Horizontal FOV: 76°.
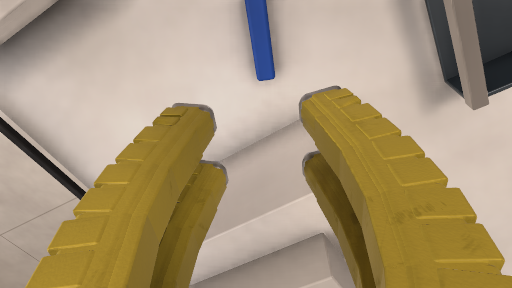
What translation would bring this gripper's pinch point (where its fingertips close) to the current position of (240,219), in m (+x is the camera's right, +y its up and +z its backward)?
(-0.017, -0.073, -0.175)

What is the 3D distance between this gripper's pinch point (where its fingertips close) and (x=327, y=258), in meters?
0.19

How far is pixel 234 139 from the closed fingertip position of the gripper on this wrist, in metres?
0.27

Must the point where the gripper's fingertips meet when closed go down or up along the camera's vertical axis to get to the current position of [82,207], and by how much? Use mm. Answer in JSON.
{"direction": "down", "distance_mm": 17}

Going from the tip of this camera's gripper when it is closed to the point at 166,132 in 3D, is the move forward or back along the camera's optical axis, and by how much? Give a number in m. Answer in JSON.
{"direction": "back", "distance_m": 0.026}

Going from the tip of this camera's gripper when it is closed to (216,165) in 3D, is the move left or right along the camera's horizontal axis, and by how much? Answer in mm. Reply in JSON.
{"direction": "left", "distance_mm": 20}

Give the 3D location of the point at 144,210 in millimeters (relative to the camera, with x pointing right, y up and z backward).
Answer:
(-30, -18, -90)

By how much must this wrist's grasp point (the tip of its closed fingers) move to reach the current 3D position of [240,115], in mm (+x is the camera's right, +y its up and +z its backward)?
(-21, 35, -249)

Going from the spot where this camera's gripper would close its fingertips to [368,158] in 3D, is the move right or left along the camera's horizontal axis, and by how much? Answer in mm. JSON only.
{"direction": "right", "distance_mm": 30}

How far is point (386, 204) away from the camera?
0.263 feet

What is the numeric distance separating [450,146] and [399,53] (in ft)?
0.51

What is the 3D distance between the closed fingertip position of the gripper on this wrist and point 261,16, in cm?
20.6

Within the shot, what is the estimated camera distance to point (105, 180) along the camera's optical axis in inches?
3.95

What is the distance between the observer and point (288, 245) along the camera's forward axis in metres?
0.33

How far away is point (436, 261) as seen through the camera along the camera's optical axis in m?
0.07

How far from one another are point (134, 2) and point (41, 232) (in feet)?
5.87

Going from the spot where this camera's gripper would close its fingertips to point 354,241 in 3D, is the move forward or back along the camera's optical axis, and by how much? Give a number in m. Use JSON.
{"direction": "back", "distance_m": 0.038}

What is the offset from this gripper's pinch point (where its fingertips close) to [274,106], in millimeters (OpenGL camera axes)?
(20, 45, -243)

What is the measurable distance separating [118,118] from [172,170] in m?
0.33

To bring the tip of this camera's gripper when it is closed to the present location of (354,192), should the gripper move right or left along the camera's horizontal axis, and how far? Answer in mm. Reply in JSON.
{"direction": "right", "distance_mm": 26}
